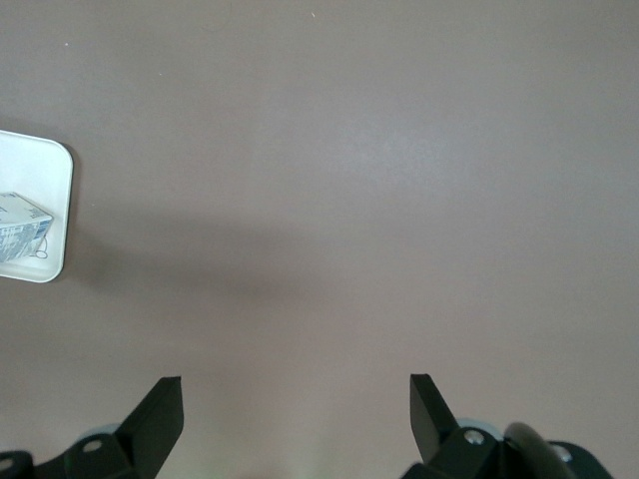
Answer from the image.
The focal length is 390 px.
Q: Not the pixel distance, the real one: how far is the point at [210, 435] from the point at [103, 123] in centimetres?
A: 52.3 cm
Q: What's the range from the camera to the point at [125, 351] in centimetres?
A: 61.7 cm
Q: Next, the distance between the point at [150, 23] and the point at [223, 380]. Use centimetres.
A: 55.1 cm
